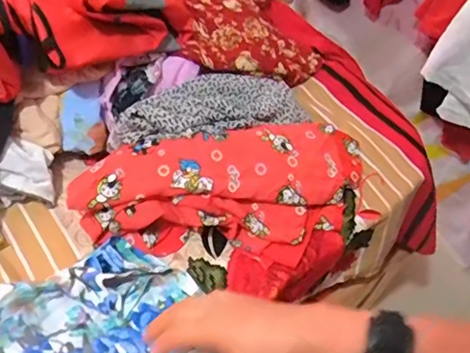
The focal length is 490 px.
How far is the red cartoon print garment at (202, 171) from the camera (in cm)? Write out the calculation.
Edge pixels: (66, 197), (359, 183)
Actual size ~ 33.0 cm
Apparent size = sqrt((359 - 66)**2 + (197 - 183)**2) = 293 px
Distance from the camera = focal length * actual size / apparent size = 490 * 33.0 / 293 = 55.2 cm
